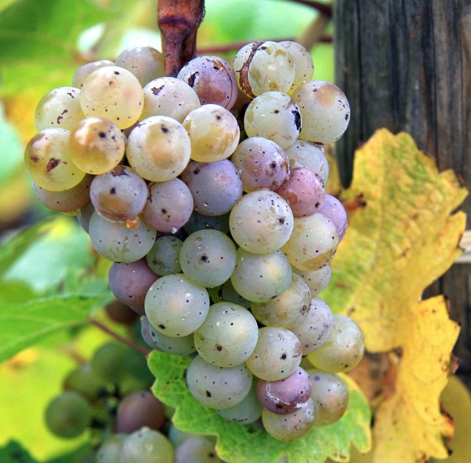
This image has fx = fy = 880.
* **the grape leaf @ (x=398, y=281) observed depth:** 22.4cm
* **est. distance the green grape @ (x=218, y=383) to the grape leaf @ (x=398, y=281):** 6.7cm
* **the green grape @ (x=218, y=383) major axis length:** 1.3cm
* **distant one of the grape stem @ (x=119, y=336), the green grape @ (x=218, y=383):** The grape stem
